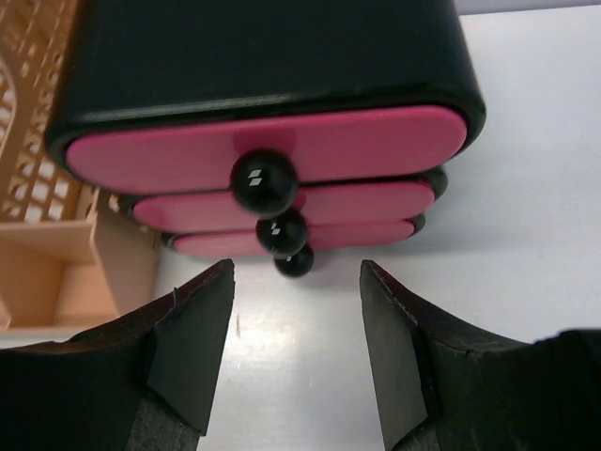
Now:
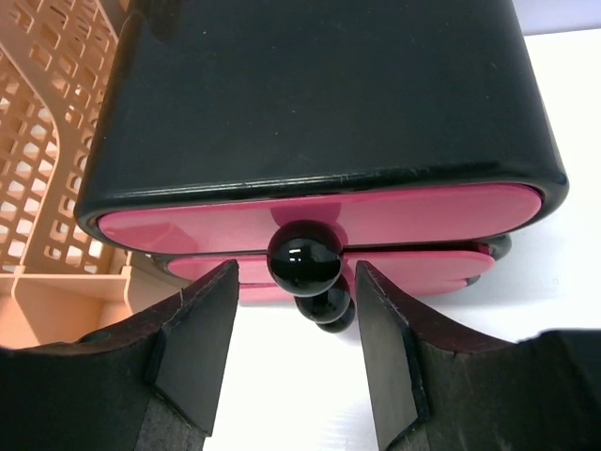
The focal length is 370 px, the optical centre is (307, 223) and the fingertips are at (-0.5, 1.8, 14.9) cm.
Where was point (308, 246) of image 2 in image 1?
[267, 168]
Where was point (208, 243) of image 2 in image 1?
[173, 178]
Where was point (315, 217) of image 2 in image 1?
[272, 144]
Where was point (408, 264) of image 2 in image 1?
[360, 202]
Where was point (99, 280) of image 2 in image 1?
[63, 228]
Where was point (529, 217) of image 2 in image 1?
[458, 146]
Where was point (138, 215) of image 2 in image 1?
[107, 141]
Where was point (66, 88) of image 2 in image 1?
[19, 45]
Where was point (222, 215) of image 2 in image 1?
[187, 142]
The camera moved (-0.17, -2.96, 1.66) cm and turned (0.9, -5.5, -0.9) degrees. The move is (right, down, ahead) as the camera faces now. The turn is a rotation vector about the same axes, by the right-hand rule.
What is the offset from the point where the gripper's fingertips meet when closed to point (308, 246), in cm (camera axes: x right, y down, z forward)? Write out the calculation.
Same point in image 1: (267, 168)
Lens distortion: small
With the camera's turn undone = (267, 168) rotated by (-0.9, 5.5, 0.9) degrees = (304, 174)
Shift in y = 174 - 246 = -72 px
Pixels from centre = 174 - 223 = -49 px
Depth = (focal length · move down - pixels from centre · move ahead) / shift = (370 · (-2.96) - (-49) · 1.66) / (-72) = (-1095.2 - (-81.34)) / (-72) = -1013.86 / (-72) = 14.1 cm
Right of the camera = (x - centre x) · depth / focal length = (308 - 307) · 14.1 / 370 = 0.0 cm
Down from the camera = (y - centre y) · depth / focal length = (246 - 223) · 14.1 / 370 = 0.9 cm
Offset = (right, down, depth) - fingertips = (0.0, 0.9, 14.1) - (-0.5, 1.8, 14.9) = (0.5, -0.9, -0.8) cm
Between the fingers? maybe
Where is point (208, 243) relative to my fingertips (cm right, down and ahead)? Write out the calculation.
Same point in image 1: (173, 178)
Lens distortion: small
With the camera's turn undone = (173, 178) rotated by (-0.9, 5.5, 0.9) degrees = (213, 183)
Shift in y = 183 - 243 = -60 px
Pixels from centre = 183 - 223 = -40 px
Depth = (focal length · move down - pixels from centre · move ahead) / shift = (370 · (-2.96) - (-40) · 1.66) / (-60) = (-1095.2 - (-66.4)) / (-60) = -1028.8 / (-60) = 17.1 cm
Right of the camera = (x - centre x) · depth / focal length = (208 - 307) · 17.1 / 370 = -4.6 cm
Down from the camera = (y - centre y) · depth / focal length = (243 - 223) · 17.1 / 370 = 0.9 cm
Offset = (right, down, depth) - fingertips = (-4.6, 0.9, 17.1) - (-0.5, 1.8, 14.9) = (-4.1, -0.9, 2.2) cm
Between the fingers? no
